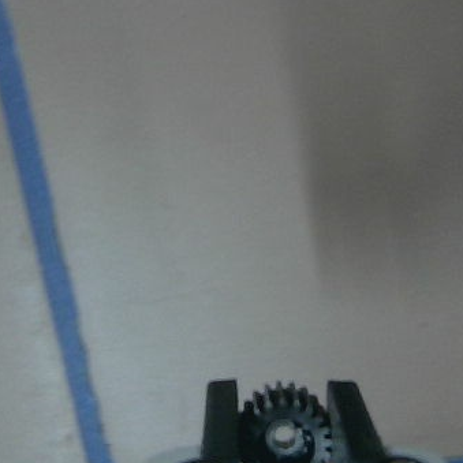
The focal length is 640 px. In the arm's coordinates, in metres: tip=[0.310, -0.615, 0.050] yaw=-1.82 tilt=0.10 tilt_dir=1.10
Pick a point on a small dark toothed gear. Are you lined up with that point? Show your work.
Small dark toothed gear: pixel (284, 439)
Where the gripper would land: (286, 347)
Offset right in the image ≈ 0.001 m
Offset up in the image ≈ 0.004 m
Image right, in the arm's axes = (cos(yaw), sin(yaw)) = (cos(-1.82), sin(-1.82)) = (-0.247, -0.969)
Image up, in the arm's axes = (-sin(yaw), cos(yaw)) = (0.969, -0.247)
Move = offset right · image right + offset up · image up = 0.001 · (-0.247, -0.969) + 0.004 · (0.969, -0.247) = (0.004, -0.002) m
Goal = tip + move = (0.310, -0.615) + (0.004, -0.002) = (0.314, -0.617) m
Length of the move = √(0.004² + (-0.002)²) = 0.004 m
Lined up (within 0.02 m)? 0.004 < 0.02, so yes
